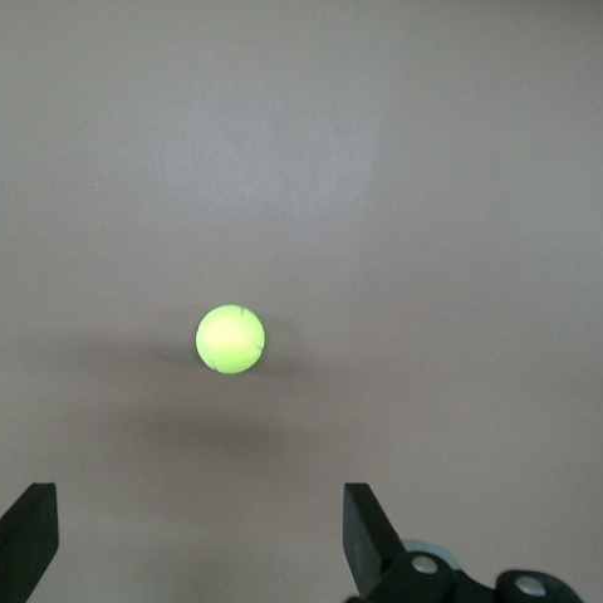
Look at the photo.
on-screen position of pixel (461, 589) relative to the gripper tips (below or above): below
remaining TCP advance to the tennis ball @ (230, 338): 31 centimeters
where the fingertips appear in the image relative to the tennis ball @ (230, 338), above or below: below
